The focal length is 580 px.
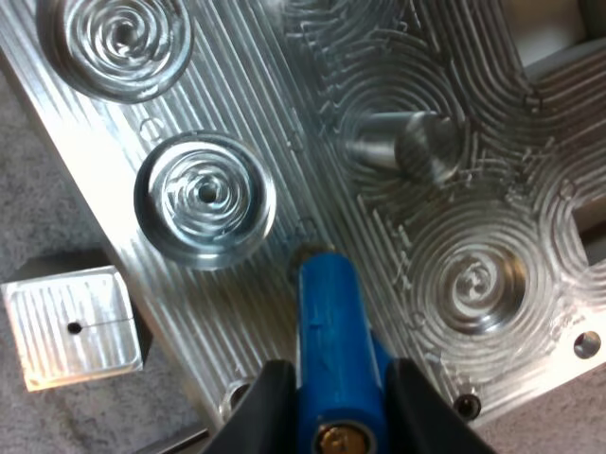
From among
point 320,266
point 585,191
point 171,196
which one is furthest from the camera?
point 585,191

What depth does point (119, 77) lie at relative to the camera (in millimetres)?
161

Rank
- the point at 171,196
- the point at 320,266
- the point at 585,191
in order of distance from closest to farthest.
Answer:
the point at 320,266 < the point at 171,196 < the point at 585,191

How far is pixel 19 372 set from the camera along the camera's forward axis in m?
0.23

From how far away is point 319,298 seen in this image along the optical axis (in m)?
0.13

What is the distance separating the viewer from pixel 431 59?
0.563 feet

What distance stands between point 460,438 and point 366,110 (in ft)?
0.37

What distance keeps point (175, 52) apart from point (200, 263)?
6.1 centimetres

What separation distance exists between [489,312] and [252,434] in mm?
132

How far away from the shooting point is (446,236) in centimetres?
18.4

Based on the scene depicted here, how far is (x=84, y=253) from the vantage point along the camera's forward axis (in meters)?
0.22

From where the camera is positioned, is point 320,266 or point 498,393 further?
point 498,393

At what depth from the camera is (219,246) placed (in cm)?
17.4

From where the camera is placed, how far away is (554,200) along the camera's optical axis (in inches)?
7.41

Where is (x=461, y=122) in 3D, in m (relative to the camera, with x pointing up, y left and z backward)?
(0.035, -0.046, -0.177)

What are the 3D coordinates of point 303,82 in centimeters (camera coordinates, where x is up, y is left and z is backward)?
(4.5, 0.2, -16.7)

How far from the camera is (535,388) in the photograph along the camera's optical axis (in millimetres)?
201

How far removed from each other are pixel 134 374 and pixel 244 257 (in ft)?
0.31

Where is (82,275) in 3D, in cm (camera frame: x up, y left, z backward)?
(-1.3, 7.7, -19.5)

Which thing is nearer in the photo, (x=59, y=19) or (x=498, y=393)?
(x=59, y=19)

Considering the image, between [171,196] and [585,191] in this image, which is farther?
[585,191]

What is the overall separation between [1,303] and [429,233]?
0.527 feet

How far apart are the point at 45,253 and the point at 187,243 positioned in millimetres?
79
